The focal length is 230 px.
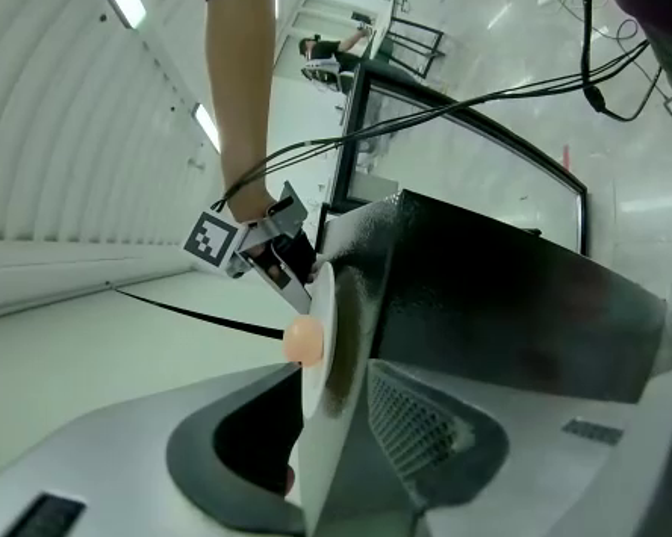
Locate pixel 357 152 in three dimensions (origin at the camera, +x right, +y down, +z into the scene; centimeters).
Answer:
(4.8, -26.1, 47.1)

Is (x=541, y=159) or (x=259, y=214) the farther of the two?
(x=541, y=159)

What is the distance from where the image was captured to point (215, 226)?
0.850ft

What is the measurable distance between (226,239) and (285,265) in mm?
83

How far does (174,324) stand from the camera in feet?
4.58

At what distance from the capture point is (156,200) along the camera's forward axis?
2411mm

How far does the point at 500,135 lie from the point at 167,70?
3120 millimetres

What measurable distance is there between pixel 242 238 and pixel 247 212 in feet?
0.14

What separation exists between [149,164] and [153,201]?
48.7cm

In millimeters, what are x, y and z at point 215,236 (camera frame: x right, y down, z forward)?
(-146, -37, 258)

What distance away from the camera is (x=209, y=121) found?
8.072 feet

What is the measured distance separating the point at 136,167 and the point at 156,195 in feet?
1.79

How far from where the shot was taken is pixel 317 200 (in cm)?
450.8

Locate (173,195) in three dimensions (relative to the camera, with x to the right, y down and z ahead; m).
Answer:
(-2.310, -0.995, 2.759)

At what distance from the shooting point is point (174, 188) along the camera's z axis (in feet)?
9.04

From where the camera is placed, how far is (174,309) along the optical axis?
1.64 meters

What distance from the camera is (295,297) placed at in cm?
30.4

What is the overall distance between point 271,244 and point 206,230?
0.277 feet

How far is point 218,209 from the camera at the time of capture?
270mm

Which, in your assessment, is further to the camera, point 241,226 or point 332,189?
point 332,189
